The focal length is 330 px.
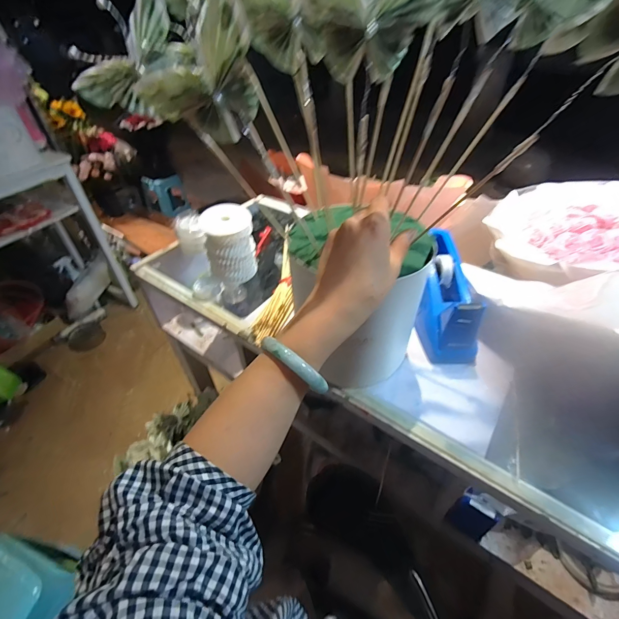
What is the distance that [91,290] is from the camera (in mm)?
1621

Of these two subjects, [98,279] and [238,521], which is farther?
[98,279]

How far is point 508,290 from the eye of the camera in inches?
24.81

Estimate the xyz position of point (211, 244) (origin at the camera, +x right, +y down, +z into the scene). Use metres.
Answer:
(-0.173, -0.114, 0.586)

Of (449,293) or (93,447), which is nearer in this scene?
(449,293)

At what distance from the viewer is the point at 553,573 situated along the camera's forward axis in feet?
1.452

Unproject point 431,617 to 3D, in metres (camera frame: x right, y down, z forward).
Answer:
(0.129, 0.326, 0.351)

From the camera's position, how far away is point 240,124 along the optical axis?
272mm

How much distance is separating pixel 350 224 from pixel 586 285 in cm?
51.4

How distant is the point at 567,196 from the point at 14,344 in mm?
2059

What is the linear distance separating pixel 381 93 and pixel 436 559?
1071mm

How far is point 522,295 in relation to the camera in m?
0.615

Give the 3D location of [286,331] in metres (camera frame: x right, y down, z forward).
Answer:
(-0.020, 0.019, 0.285)

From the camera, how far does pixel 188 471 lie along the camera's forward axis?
23.8 centimetres

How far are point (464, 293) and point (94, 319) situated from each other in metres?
1.667

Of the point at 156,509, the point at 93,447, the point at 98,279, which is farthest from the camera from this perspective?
the point at 98,279

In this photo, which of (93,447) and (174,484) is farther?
(93,447)

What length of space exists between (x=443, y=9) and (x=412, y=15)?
1.34 inches

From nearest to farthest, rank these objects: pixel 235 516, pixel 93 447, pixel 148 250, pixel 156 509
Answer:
pixel 156 509
pixel 235 516
pixel 93 447
pixel 148 250

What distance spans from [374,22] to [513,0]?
107mm

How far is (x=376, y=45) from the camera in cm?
23.7

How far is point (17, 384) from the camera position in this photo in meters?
1.219

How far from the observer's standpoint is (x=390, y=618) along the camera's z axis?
1.335ft
